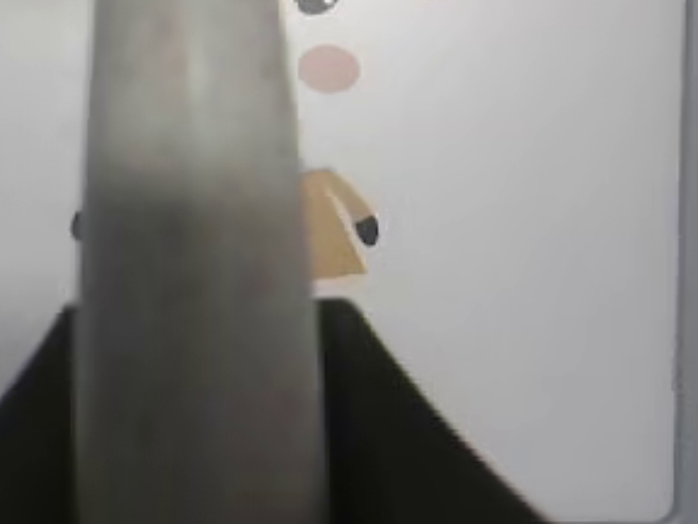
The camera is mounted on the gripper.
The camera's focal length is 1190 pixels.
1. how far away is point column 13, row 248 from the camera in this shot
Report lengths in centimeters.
25.6 cm.
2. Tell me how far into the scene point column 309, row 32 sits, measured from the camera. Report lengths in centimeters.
25.9 cm.
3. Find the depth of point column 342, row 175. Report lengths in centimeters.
26.5 cm.
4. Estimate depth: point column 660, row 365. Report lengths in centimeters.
28.2 cm.
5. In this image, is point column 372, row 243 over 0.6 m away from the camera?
No.
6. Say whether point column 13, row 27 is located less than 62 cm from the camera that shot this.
Yes.
